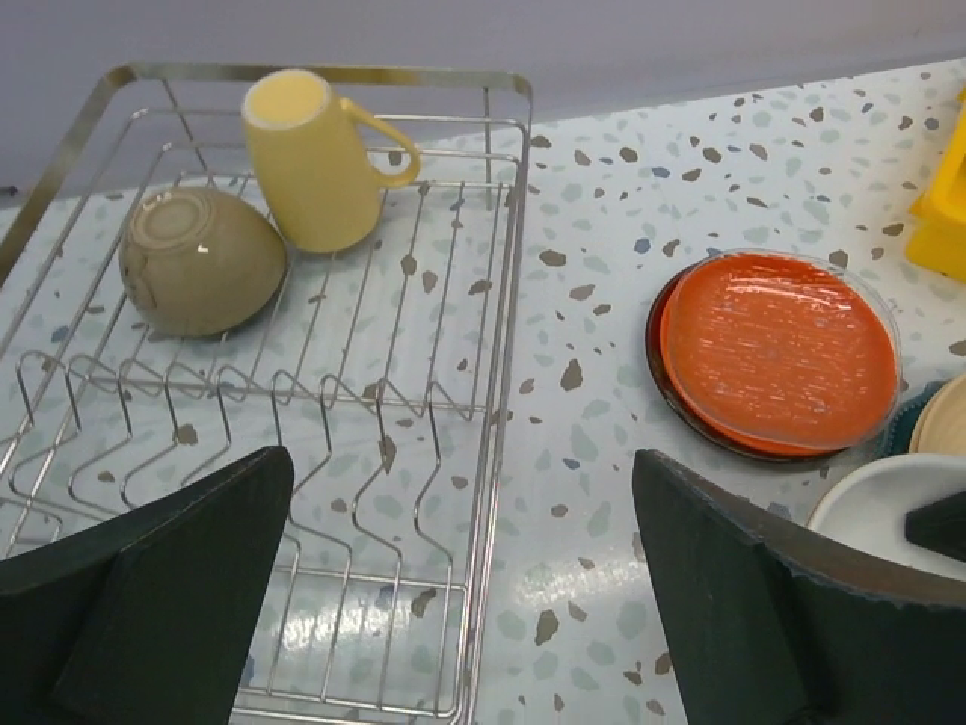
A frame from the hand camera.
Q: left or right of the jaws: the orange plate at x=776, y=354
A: right
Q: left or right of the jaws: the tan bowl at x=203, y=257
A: left
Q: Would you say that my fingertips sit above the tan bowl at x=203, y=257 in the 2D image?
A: no
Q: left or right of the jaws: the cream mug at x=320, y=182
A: left
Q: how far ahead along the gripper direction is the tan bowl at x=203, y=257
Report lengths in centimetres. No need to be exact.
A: 22 cm
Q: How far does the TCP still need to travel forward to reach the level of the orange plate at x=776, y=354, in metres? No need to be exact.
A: 0.19 m
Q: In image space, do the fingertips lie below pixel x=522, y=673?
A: no
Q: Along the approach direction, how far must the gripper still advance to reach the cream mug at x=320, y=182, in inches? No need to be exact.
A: 11 in
